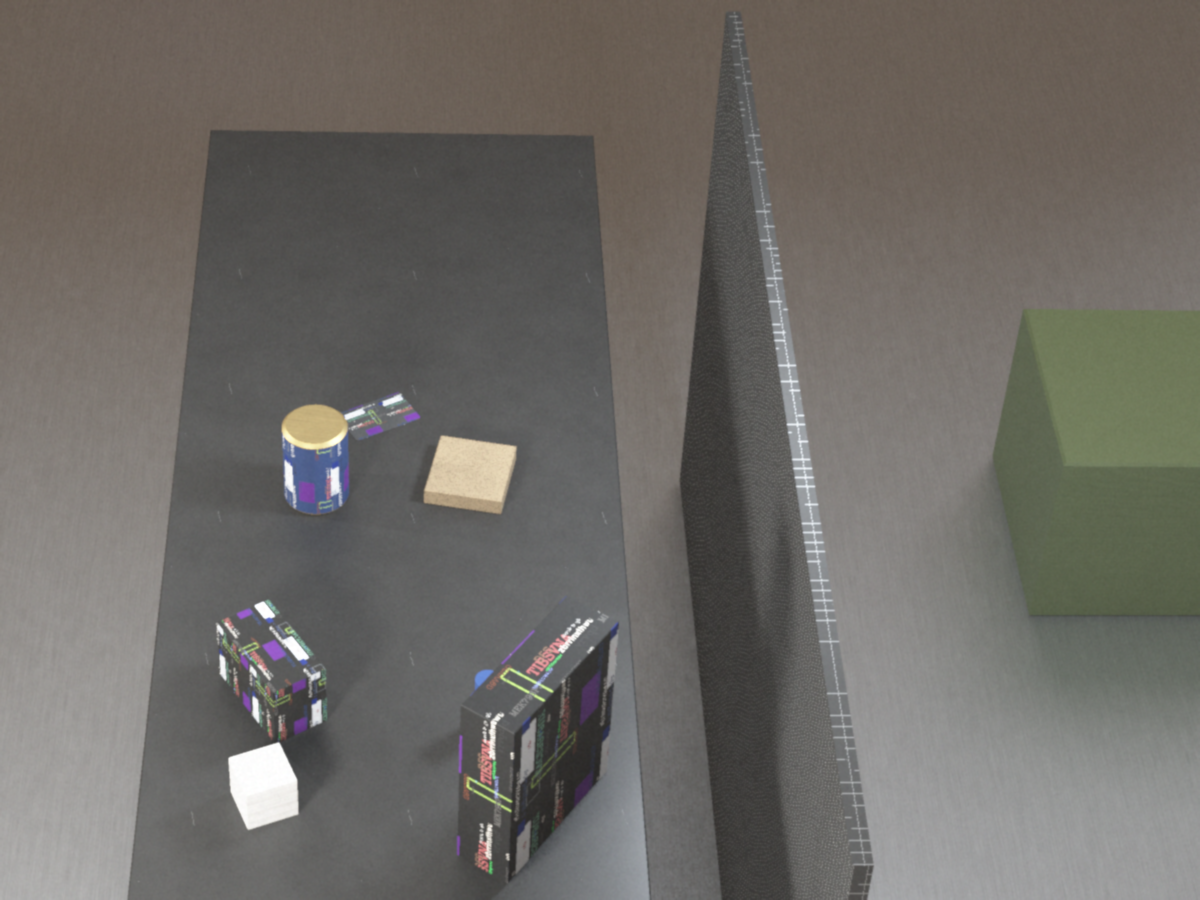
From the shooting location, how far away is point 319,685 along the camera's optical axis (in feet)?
8.880

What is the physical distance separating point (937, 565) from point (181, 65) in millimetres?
1772

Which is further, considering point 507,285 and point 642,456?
point 642,456

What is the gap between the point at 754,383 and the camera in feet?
10.238

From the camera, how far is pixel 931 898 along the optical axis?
135.55 inches

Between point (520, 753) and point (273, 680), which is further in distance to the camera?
point (273, 680)

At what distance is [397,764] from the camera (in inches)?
106.73

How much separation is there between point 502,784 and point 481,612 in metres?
0.397

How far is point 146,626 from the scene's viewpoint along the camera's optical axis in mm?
3731

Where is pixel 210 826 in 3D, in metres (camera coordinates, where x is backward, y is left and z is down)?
(-2.638, 0.396, 0.383)

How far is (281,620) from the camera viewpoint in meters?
2.743

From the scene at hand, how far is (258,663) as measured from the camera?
8.845ft

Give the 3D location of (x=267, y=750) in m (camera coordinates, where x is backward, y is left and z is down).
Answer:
(-2.646, 0.339, 0.306)

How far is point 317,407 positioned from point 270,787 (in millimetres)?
515

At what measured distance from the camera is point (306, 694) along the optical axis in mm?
2703

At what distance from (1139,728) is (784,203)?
1.277 meters

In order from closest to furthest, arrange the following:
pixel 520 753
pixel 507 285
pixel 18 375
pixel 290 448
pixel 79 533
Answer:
pixel 520 753
pixel 290 448
pixel 507 285
pixel 79 533
pixel 18 375
